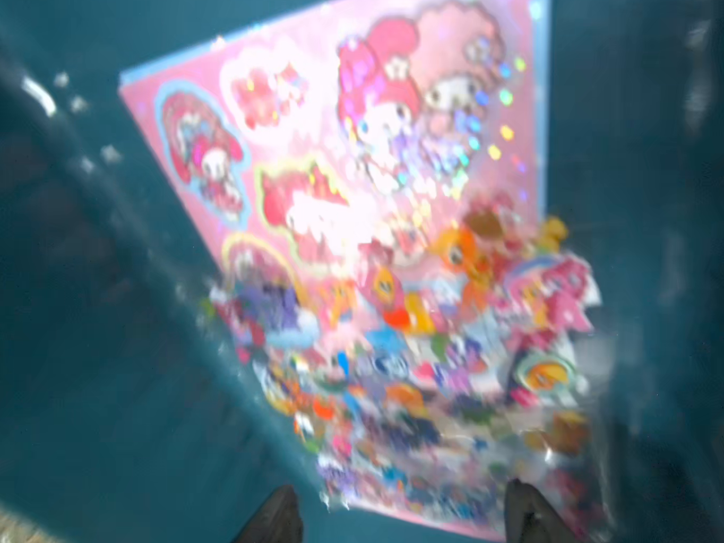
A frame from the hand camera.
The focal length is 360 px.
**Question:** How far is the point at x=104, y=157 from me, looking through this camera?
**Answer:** 10.5 cm

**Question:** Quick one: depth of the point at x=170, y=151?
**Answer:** 9.7 cm

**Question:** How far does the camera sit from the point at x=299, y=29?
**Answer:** 7.3 cm

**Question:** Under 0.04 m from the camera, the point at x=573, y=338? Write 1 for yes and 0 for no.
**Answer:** 0

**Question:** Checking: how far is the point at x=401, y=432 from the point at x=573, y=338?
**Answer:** 6.6 cm

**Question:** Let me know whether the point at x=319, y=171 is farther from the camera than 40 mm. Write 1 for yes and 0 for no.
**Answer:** 1

